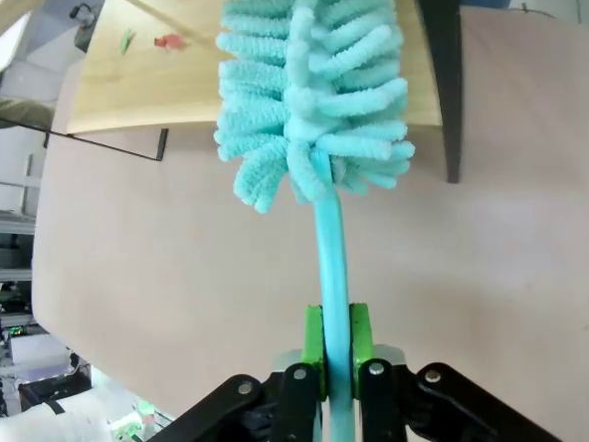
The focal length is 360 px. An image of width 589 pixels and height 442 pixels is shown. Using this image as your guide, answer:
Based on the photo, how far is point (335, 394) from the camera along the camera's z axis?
0.116 metres

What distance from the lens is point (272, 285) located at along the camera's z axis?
39.3 centimetres

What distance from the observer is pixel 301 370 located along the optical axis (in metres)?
0.107

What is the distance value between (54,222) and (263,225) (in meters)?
0.486

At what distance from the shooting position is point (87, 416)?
0.567m

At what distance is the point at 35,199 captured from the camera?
7.595 ft

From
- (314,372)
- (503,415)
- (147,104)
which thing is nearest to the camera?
(503,415)

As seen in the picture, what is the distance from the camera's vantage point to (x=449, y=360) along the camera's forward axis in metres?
0.310

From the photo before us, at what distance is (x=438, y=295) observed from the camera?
32.0 centimetres

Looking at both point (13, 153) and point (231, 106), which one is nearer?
point (231, 106)

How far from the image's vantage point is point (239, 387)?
102 millimetres

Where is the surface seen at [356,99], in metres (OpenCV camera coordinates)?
(0.019, -0.038, 0.108)

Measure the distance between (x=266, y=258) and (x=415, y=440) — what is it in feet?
0.844

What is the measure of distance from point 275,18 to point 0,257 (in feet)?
7.961

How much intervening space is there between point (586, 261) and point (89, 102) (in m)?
0.514

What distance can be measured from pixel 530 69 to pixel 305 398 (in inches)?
14.43

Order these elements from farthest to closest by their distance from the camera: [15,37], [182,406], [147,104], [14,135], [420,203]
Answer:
[14,135]
[15,37]
[182,406]
[420,203]
[147,104]

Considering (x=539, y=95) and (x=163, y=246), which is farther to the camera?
(x=163, y=246)

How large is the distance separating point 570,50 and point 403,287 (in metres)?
0.312

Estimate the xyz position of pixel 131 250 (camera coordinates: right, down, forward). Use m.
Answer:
(-0.239, 0.042, 0.496)

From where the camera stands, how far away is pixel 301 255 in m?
0.381

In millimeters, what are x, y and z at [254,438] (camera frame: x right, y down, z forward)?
(-13, 69, 100)

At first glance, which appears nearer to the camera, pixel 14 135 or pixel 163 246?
pixel 163 246
